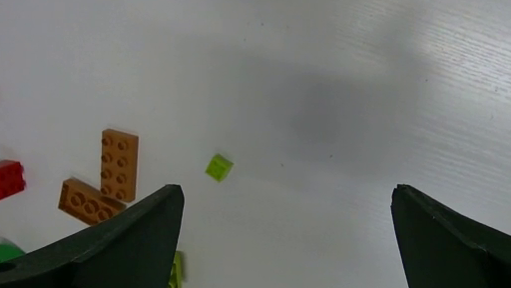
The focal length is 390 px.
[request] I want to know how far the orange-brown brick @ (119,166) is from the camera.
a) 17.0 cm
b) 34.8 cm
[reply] b
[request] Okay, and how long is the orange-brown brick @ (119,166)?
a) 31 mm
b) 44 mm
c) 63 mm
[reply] c
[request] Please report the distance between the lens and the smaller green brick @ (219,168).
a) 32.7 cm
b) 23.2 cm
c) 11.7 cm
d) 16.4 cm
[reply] a
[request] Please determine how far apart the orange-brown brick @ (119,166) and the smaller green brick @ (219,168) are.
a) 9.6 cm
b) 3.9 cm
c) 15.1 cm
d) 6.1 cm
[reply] a
